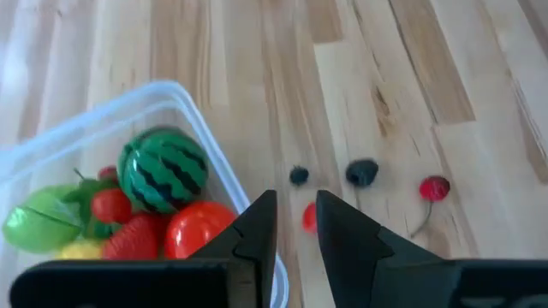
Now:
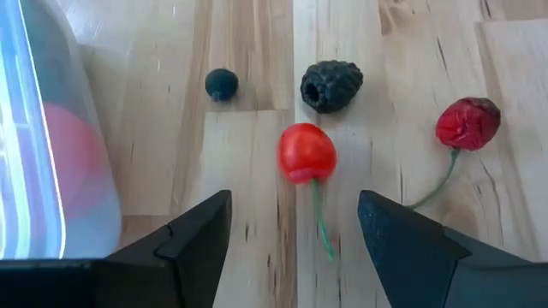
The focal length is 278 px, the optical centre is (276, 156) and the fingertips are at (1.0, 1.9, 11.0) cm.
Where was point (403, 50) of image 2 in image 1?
[394, 145]
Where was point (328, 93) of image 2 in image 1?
[364, 179]
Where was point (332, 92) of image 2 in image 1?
[366, 178]
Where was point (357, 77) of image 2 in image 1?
[376, 168]
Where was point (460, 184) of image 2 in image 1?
[436, 219]
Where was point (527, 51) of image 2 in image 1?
[458, 142]
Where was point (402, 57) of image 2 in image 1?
[394, 150]
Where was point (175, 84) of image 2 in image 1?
[266, 176]
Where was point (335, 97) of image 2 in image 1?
[367, 180]
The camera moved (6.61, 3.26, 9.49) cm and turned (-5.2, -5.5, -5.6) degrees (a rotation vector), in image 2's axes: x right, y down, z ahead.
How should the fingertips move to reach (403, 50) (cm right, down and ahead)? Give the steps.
In image 1: (394, 145)
Lens distortion: small
Corrected for the turn = (394, 145) rotated by (5.2, 5.5, 5.6) degrees = (430, 132)
Shift in y = 132 - 50 = 82 px
Pixels from centre = 132 - 156 = -24 px
Depth = (focal length * move down - pixels from centre * move ahead) / shift = (278 * 3.26 - (-24) * 9.49) / 82 = (906.28 - (-227.76)) / 82 = 1134.04 / 82 = 13.8 cm
Right of the camera = (x - centre x) * depth / focal length = (403 - 276) * 13.8 / 278 = 6.3 cm
Down from the camera = (y - centre y) * depth / focal length = (50 - 156) * 13.8 / 278 = -5.3 cm
Offset = (right, down, depth) - fingertips = (6.3, -5.3, 13.8) - (1.0, 1.9, 11.0) = (5.3, -7.2, 2.8) cm
Between the fingers? no
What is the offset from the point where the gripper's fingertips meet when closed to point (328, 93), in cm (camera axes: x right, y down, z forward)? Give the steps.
In image 1: (364, 179)
Lens distortion: small
Corrected for the turn = (364, 179) rotated by (5.2, 5.5, 5.6) degrees = (392, 164)
Shift in y = 164 - 93 = 71 px
Pixels from centre = 164 - 156 = 8 px
Depth = (focal length * move down - pixels from centre * move ahead) / shift = (278 * 3.26 - 8 * 9.49) / 71 = (906.28 - 75.92) / 71 = 830.36 / 71 = 11.7 cm
Right of the camera = (x - centre x) * depth / focal length = (328 - 276) * 11.7 / 278 = 2.2 cm
Down from the camera = (y - centre y) * depth / focal length = (93 - 156) * 11.7 / 278 = -2.7 cm
Offset = (right, down, depth) - fingertips = (2.2, -2.7, 11.7) - (1.0, 1.9, 11.0) = (1.2, -4.6, 0.7) cm
Between the fingers? no
